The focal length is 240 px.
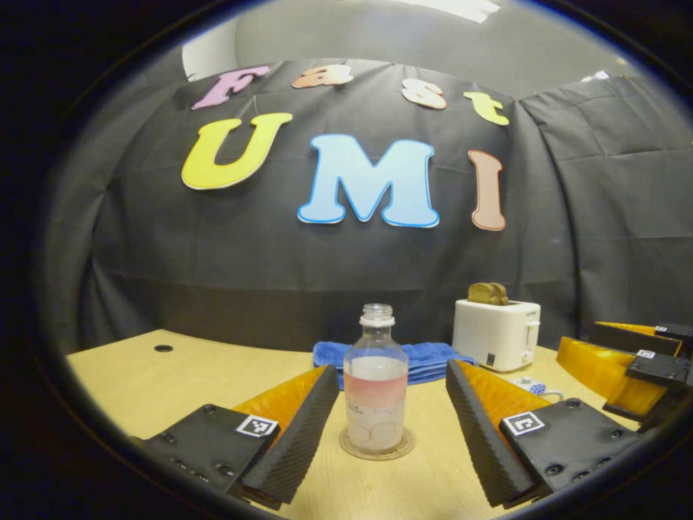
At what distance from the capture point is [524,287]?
564 mm

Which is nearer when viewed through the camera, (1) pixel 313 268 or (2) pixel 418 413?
(2) pixel 418 413

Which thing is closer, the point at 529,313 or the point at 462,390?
the point at 462,390

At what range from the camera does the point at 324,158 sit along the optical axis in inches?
23.38

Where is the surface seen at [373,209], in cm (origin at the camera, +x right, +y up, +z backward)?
(6.6, 14.8, -57.6)

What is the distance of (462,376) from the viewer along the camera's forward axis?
0.105 meters

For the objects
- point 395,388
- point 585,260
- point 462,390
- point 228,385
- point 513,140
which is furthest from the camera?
point 513,140

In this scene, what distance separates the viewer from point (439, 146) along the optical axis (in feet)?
2.021

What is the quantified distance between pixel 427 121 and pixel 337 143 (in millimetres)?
336

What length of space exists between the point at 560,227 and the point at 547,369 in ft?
1.989

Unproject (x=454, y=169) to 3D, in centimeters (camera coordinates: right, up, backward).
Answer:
(31.6, 32.0, -60.5)

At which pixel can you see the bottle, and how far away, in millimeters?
(375, 382), 162 millimeters

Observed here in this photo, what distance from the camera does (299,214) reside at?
57.2cm

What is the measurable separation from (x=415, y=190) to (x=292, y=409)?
614 millimetres

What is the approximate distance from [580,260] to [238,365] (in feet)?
3.490

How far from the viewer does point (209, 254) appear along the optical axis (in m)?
0.558

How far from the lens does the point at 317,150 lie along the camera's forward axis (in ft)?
1.965

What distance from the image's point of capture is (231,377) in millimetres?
366
